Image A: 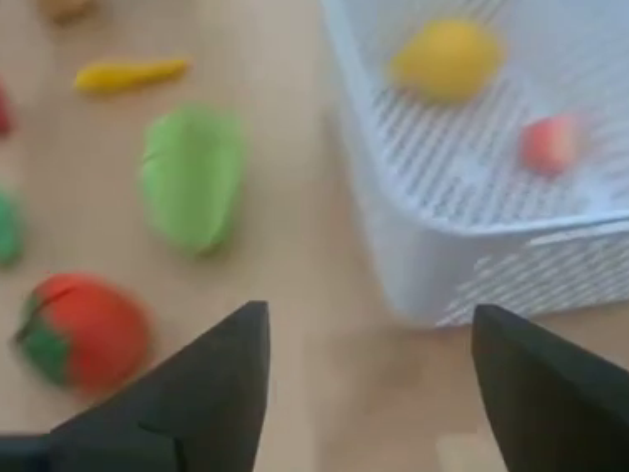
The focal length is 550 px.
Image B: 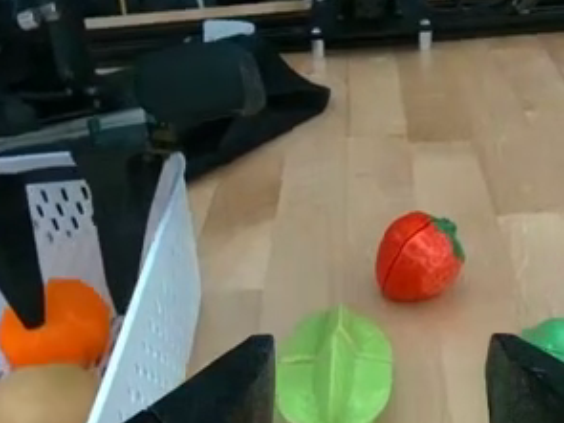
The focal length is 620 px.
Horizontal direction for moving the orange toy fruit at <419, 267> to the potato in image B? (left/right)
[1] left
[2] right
1
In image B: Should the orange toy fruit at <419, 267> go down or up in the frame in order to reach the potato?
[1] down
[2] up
1
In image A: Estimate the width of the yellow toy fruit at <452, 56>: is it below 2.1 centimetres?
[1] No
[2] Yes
1
